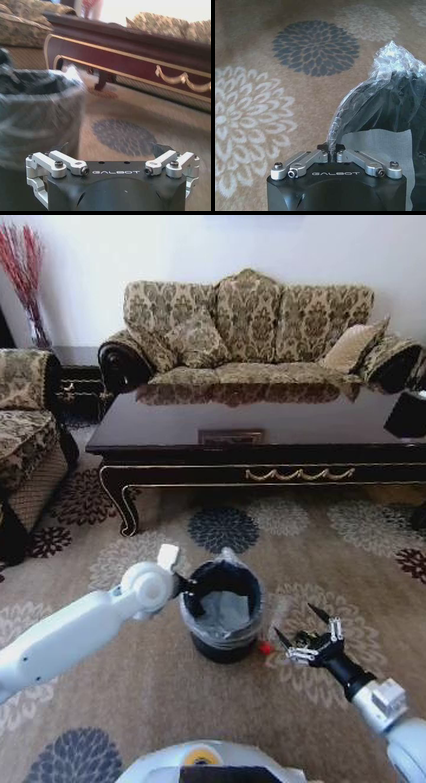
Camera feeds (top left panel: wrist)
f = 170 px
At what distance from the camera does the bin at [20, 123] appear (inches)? The depth is 10.8 in.
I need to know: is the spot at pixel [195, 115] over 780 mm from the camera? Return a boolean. true
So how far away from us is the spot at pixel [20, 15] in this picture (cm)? Roughly 163.5 cm.
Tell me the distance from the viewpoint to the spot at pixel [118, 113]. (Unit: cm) Around 121.4 cm.
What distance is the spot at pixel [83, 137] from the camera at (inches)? Roughly 32.1 in.
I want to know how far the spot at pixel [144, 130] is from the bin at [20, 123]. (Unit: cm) Straight line: 86.5 cm.
